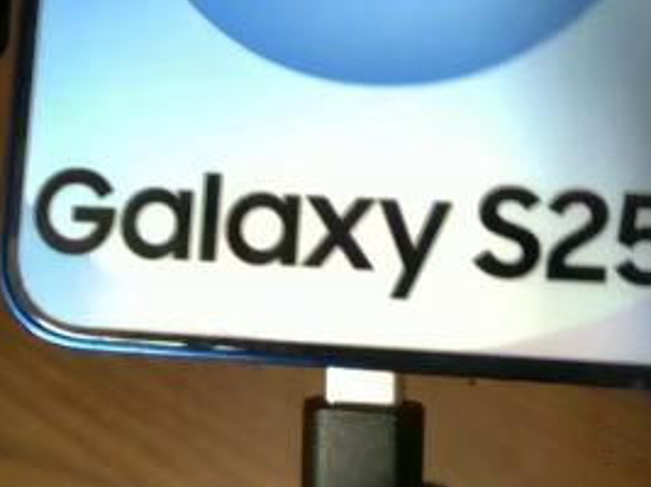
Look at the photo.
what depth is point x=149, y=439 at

0.271 m from the camera.

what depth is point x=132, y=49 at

Its depth is about 0.080 m.

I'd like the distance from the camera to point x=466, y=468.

0.243 m.

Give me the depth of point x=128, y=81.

Estimated at 0.080 m.

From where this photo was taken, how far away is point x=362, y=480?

The depth is 0.078 m.

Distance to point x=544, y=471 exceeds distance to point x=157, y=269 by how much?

That's about 0.161 m.

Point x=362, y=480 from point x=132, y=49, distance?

Around 0.049 m, point to point.

